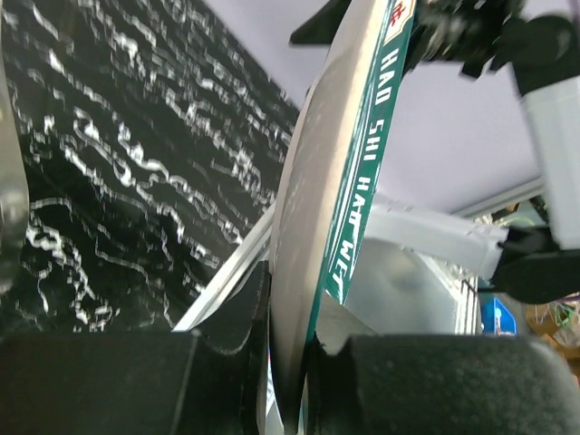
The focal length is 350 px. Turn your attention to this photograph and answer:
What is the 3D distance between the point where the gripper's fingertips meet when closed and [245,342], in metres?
0.081

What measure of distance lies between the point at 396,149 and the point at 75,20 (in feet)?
2.106

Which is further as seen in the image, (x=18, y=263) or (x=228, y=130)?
(x=228, y=130)

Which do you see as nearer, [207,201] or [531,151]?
[207,201]

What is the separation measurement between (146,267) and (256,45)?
1.830 ft

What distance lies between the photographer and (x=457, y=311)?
2.953 feet

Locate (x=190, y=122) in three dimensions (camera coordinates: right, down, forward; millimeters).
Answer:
(-167, -163, 586)

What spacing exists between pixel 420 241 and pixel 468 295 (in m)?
0.604

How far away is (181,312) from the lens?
1.491ft

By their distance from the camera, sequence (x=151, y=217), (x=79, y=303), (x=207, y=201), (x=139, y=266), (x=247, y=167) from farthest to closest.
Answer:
1. (x=247, y=167)
2. (x=207, y=201)
3. (x=151, y=217)
4. (x=139, y=266)
5. (x=79, y=303)

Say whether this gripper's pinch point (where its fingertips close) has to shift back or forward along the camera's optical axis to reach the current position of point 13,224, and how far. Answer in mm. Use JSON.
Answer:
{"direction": "forward", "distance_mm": 124}

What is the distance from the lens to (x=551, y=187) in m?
0.377

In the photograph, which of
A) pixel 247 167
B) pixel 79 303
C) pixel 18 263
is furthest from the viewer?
pixel 247 167

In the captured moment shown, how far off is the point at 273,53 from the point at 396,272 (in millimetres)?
559

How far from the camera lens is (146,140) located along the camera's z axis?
519 mm

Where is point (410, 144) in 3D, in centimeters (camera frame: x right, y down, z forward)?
(26.3, -16.9, 78.0)

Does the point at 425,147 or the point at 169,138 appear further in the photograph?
the point at 425,147

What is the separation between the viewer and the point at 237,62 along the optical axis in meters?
0.724

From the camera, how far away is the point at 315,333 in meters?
0.081

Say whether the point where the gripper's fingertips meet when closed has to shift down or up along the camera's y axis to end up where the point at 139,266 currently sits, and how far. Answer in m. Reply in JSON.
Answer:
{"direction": "down", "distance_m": 0.039}

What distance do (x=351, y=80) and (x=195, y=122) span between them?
0.555m

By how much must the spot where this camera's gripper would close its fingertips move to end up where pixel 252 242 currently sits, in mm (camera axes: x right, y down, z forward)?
(-61, 16, 422)

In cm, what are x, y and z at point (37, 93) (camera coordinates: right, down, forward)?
(-32.3, -16.2, 44.4)

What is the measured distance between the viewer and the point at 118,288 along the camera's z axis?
16.43 inches

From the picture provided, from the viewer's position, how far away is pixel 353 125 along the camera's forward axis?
0.081m

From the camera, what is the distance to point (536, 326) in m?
3.201

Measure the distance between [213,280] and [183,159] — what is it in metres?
0.194
